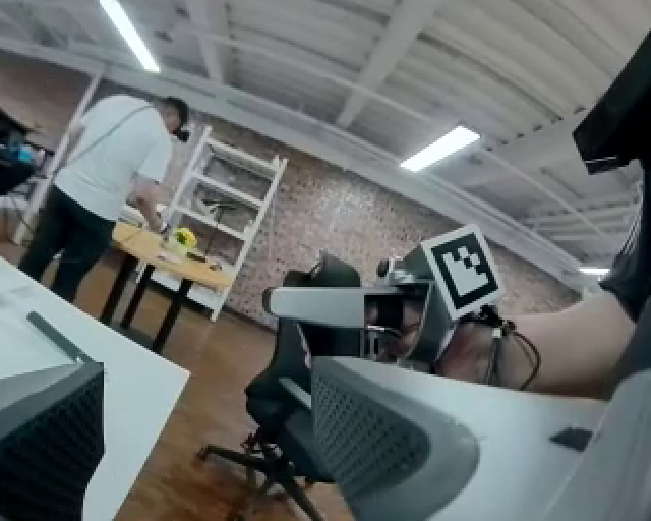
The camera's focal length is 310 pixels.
- How far into the scene is the spot at pixel (x=222, y=190), counting from the camera?
- 11.1 feet
- Roughly how far is the spot at pixel (x=222, y=190) from the squeegee at (x=29, y=316) in the actual scene?
- 10.6 feet
- depth of the squeegee at (x=29, y=316)
- 1.2 feet
